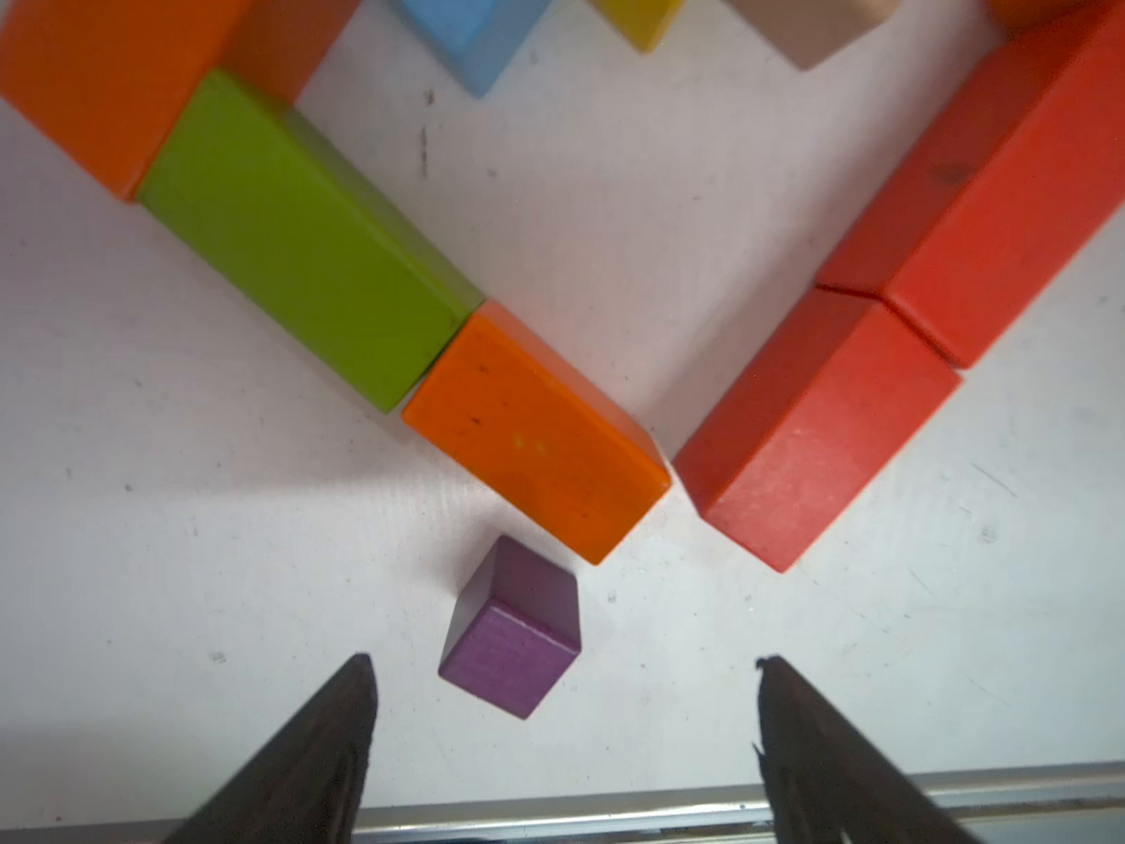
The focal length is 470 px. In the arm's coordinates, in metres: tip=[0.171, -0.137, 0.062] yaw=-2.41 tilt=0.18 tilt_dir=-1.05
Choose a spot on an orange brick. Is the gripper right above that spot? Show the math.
Orange brick: at (503, 402)
Where the gripper would land: (553, 529)
Error right in the image ≈ -0.012 m
Error up in the image ≈ 0.048 m
Image right, in the arm's axes = (cos(yaw), sin(yaw)) = (cos(-2.41), sin(-2.41)) = (-0.744, -0.668)
Image up, in the arm's axes = (-sin(yaw), cos(yaw)) = (0.668, -0.744)
Move = error right × image right + error up × image up = -0.012 × (-0.744, -0.668) + 0.048 × (0.668, -0.744) = (0.041, -0.028) m
Goal = tip + move = (0.171, -0.137) + (0.041, -0.028) = (0.212, -0.165) m
Length of the move = √(0.041² + (-0.028)²) = 0.050 m
Lined up (within 0.02 m)? 0.050 ≥ 0.02, so no
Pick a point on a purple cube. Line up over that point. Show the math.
Purple cube: at (512, 643)
Where the gripper would land: (553, 529)
Error right in the image ≈ -0.012 m
Error up in the image ≈ -0.015 m
Image right, in the arm's axes = (cos(yaw), sin(yaw)) = (cos(-2.41), sin(-2.41)) = (-0.744, -0.668)
Image up, in the arm's axes = (-sin(yaw), cos(yaw)) = (0.668, -0.744)
Move = error right × image right + error up × image up = -0.012 × (-0.744, -0.668) + (-0.015) × (0.668, -0.744) = (-0.001, 0.019) m
Goal = tip + move = (0.171, -0.137) + (-0.001, 0.019) = (0.170, -0.118) m
Length of the move = √((-0.001)² + 0.019²) = 0.019 m
Lined up already (within 0.02 m)? 0.019 < 0.02, so yes
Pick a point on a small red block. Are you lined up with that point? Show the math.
Small red block: at (845, 382)
Where the gripper would land: (553, 529)
Error right in the image ≈ 0.066 m
Error up in the image ≈ 0.051 m
Image right, in the arm's axes = (cos(yaw), sin(yaw)) = (cos(-2.41), sin(-2.41)) = (-0.744, -0.668)
Image up, in the arm's axes = (-sin(yaw), cos(yaw)) = (0.668, -0.744)
Move = error right × image right + error up × image up = 0.066 × (-0.744, -0.668) + 0.051 × (0.668, -0.744) = (-0.015, -0.082) m
Goal = tip + move = (0.171, -0.137) + (-0.015, -0.082) = (0.156, -0.219) m
Length of the move = √((-0.015)² + (-0.082)²) = 0.083 m
Lined up (within 0.02 m)? 0.083 ≥ 0.02, so no
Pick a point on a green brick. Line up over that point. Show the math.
Green brick: at (249, 186)
Where the gripper would land: (553, 529)
Error right in the image ≈ -0.058 m
Error up in the image ≈ 0.090 m
Image right, in the arm's axes = (cos(yaw), sin(yaw)) = (cos(-2.41), sin(-2.41)) = (-0.744, -0.668)
Image up, in the arm's axes = (-sin(yaw), cos(yaw)) = (0.668, -0.744)
Move = error right × image right + error up × image up = -0.058 × (-0.744, -0.668) + 0.090 × (0.668, -0.744) = (0.103, -0.028) m
Goal = tip + move = (0.171, -0.137) + (0.103, -0.028) = (0.274, -0.165) m
Length of the move = √(0.103² + (-0.028)²) = 0.107 m
Lined up already (within 0.02 m)? 0.107 ≥ 0.02, so no
